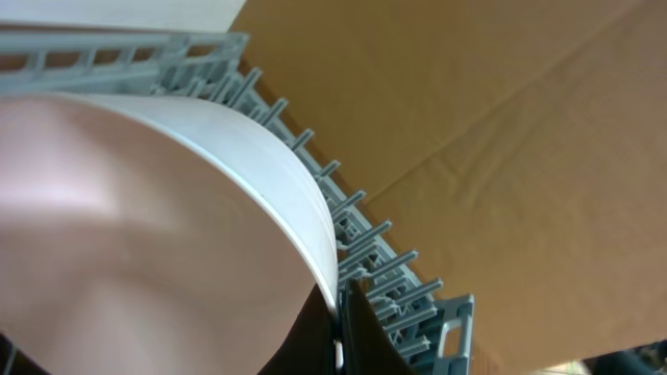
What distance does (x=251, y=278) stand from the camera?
0.455 feet

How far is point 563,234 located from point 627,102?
0.192m

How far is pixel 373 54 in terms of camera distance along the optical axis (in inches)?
20.59

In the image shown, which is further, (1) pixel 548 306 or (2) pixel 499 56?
(1) pixel 548 306

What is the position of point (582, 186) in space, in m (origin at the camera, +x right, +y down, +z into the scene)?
(0.344, 0.001, 0.458)

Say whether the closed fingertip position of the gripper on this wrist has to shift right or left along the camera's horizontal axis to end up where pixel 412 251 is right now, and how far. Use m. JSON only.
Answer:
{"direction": "right", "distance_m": 0.109}

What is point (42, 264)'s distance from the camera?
124mm

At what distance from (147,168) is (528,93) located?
0.482m

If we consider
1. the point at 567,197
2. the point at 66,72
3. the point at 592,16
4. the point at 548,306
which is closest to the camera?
the point at 66,72

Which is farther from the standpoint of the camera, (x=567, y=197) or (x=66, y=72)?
(x=567, y=197)

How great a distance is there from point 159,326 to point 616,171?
1.769 feet

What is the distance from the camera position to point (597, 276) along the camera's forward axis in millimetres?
487

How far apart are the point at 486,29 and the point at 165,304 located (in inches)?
19.26

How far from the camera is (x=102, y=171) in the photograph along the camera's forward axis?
0.395 ft

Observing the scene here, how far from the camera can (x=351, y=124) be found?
57.5cm

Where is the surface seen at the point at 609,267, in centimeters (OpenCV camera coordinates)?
(39.7, 11.6, 47.7)

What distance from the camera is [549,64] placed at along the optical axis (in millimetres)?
430

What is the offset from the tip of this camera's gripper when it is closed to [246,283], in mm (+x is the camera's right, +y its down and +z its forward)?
(-35, 6, 45)

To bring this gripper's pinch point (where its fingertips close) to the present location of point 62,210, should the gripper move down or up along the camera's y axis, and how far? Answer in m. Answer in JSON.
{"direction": "up", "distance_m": 0.026}

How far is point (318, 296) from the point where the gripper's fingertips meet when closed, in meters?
0.016

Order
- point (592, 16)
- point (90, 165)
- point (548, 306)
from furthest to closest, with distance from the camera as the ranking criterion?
point (548, 306)
point (592, 16)
point (90, 165)

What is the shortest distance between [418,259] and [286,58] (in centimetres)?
42.4

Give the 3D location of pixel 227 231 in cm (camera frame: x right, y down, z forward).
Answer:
(-4.1, 1.8, 13.4)

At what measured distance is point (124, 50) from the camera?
0.319 metres

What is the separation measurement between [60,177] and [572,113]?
52.7 cm

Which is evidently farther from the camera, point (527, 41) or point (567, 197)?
point (567, 197)

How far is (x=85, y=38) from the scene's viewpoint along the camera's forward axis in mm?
284
